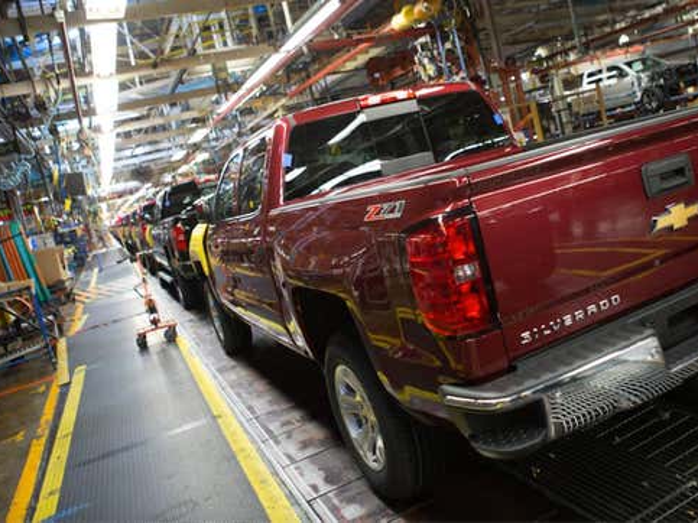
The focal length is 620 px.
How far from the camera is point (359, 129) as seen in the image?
4040 millimetres

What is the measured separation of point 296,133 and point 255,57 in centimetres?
933

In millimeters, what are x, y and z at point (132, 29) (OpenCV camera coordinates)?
(-5505, -5918, 16127)

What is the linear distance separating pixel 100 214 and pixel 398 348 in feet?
201

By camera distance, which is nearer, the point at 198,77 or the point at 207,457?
the point at 207,457

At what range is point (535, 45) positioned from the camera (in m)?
21.9

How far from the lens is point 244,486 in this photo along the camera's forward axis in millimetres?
3806

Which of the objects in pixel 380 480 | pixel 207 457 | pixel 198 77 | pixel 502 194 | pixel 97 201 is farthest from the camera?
pixel 97 201

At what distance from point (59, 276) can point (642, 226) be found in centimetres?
1133

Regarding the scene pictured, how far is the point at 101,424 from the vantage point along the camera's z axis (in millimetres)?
5701

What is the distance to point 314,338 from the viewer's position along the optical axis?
3602 mm

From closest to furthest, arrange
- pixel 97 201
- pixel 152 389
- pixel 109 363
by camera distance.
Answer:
pixel 152 389, pixel 109 363, pixel 97 201

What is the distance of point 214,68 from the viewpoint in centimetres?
1410

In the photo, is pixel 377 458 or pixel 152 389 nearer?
pixel 377 458

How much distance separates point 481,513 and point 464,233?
5.07ft

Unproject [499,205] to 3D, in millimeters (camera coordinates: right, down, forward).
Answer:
(529, -196, 2135)

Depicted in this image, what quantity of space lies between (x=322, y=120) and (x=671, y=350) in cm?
256

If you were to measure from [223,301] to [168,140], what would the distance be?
80.2 feet

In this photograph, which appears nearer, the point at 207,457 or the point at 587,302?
the point at 587,302

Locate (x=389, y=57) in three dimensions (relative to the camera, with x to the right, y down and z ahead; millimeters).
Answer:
(980, -4906, 14741)

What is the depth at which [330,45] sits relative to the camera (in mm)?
11606

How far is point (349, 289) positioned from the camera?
9.04 ft

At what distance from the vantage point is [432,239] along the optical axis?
2116 millimetres
